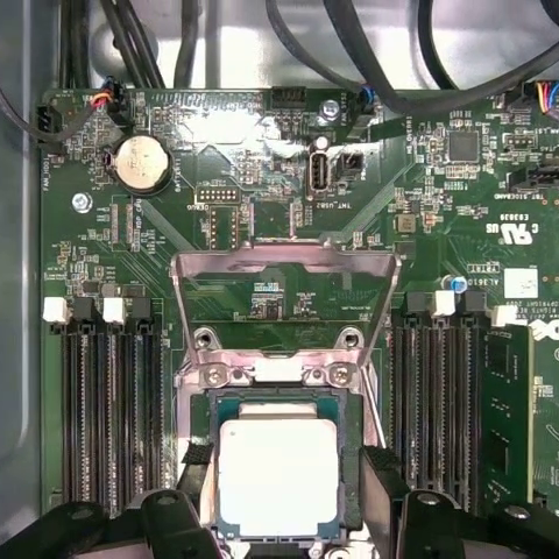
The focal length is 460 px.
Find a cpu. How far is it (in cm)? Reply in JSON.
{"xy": [280, 476], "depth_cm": 17.0}
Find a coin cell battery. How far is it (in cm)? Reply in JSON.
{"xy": [141, 162], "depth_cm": 17.2}
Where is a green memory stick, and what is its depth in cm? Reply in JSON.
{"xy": [503, 408], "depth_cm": 16.0}
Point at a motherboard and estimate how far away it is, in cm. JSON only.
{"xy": [448, 210], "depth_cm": 18.0}
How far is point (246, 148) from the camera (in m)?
0.179
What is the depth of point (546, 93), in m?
0.162
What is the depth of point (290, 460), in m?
0.170
